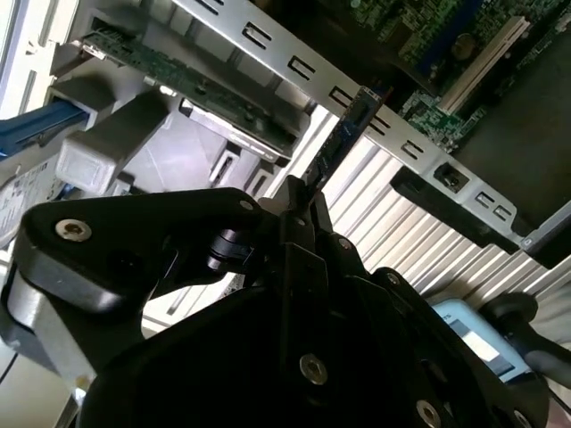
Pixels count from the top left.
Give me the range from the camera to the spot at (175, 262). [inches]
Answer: 3.7 inches.
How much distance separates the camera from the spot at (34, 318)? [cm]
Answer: The camera is 6.9 centimetres from the spot at (34, 318).
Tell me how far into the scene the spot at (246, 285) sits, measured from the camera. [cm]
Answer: It's about 10.9 centimetres away.
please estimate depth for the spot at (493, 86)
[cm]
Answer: Approximately 31.1 centimetres.
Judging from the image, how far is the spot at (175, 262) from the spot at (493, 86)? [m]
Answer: Roughly 0.331 metres.
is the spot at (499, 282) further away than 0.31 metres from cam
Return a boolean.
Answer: true
